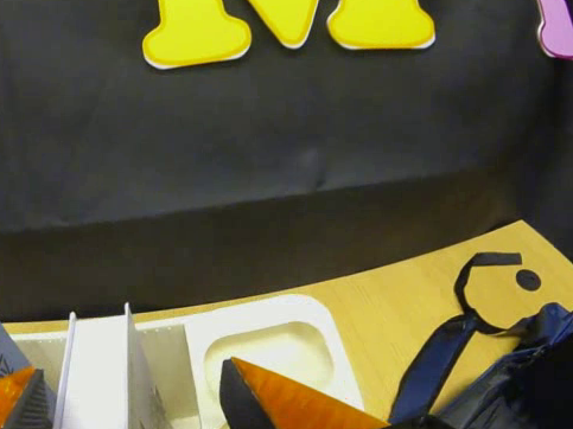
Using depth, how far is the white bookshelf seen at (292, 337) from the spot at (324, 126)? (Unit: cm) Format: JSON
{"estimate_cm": 26.9}
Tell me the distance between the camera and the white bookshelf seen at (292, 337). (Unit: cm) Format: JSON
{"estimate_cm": 25.7}
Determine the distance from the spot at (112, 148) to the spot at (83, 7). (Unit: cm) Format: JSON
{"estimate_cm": 17.5}
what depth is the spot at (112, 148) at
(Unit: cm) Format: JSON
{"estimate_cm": 35.6}
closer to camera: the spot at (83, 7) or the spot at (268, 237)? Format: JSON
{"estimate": "spot at (83, 7)"}
